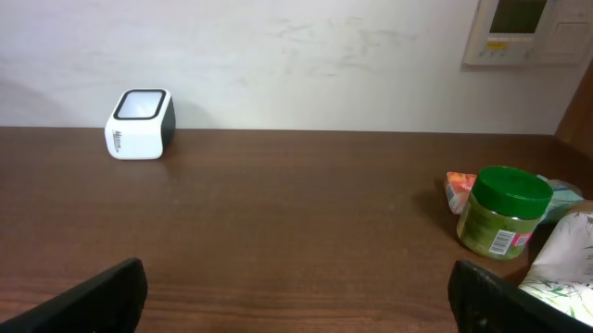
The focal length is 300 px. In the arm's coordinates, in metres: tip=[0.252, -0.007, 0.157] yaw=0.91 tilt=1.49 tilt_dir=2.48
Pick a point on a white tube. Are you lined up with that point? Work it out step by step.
White tube: pixel (566, 259)
Spot straight below the gripper: below the picture
Gap right in the picture ≈ 0.278 m
Gap up in the picture ≈ 0.155 m
Picture right, in the arm's axes = (cos(yaw), sin(yaw)) = (cos(0.91), sin(0.91)) = (0.614, 0.790)
Picture up, in the arm's axes = (-sin(yaw), cos(yaw)) = (-0.790, 0.614)
Move = gap right × picture right + gap up × picture up = 0.278 × (0.614, 0.790) + 0.155 × (-0.790, 0.614) = (0.048, 0.315) m
Target = tip + move = (0.252, -0.007) + (0.048, 0.315) = (0.300, 0.308) m
Length of the move = √(0.048² + 0.315²) = 0.319 m
Lined up (within 0.02 m)? 0.319 ≥ 0.02, so no
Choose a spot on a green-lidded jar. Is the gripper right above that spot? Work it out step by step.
Green-lidded jar: pixel (501, 213)
Spot straight below the gripper: below the picture
Gap right in the picture ≈ 0.205 m
Gap up in the picture ≈ 0.171 m
Picture right, in the arm's axes = (cos(yaw), sin(yaw)) = (cos(0.91), sin(0.91)) = (0.614, 0.790)
Picture up, in the arm's axes = (-sin(yaw), cos(yaw)) = (-0.790, 0.614)
Move = gap right × picture right + gap up × picture up = 0.205 × (0.614, 0.790) + 0.171 × (-0.790, 0.614) = (-0.009, 0.267) m
Target = tip + move = (0.252, -0.007) + (-0.009, 0.267) = (0.243, 0.260) m
Length of the move = √((-0.009)² + 0.267²) = 0.267 m
Lined up (within 0.02 m)? 0.267 ≥ 0.02, so no
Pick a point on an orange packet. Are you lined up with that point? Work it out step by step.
Orange packet: pixel (460, 189)
Spot straight below the gripper: below the picture
Gap right in the picture ≈ 0.225 m
Gap up in the picture ≈ 0.273 m
Picture right, in the arm's axes = (cos(yaw), sin(yaw)) = (cos(0.91), sin(0.91)) = (0.614, 0.790)
Picture up, in the arm's axes = (-sin(yaw), cos(yaw)) = (-0.790, 0.614)
Move = gap right × picture right + gap up × picture up = 0.225 × (0.614, 0.790) + 0.273 × (-0.790, 0.614) = (-0.078, 0.345) m
Target = tip + move = (0.252, -0.007) + (-0.078, 0.345) = (0.174, 0.338) m
Length of the move = √((-0.078)² + 0.345²) = 0.354 m
Lined up (within 0.02 m)? 0.354 ≥ 0.02, so no
